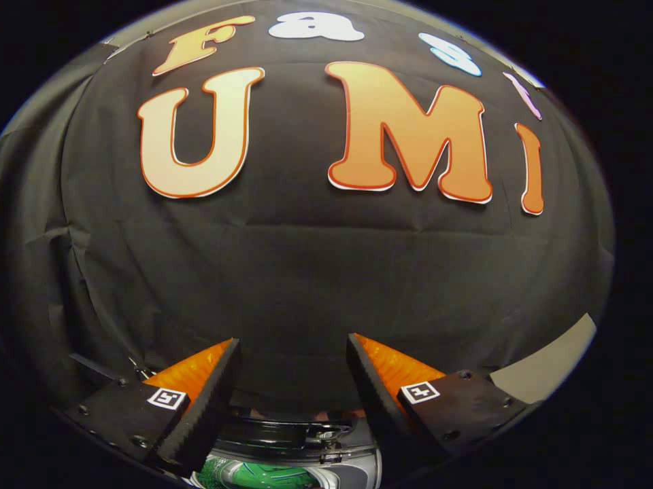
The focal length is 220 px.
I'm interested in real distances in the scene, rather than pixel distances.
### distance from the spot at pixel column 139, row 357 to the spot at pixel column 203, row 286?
Roughly 19.0 inches.

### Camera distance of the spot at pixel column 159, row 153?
Roughly 12.4 inches.

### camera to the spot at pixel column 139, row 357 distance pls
Depth: 16.7 inches.

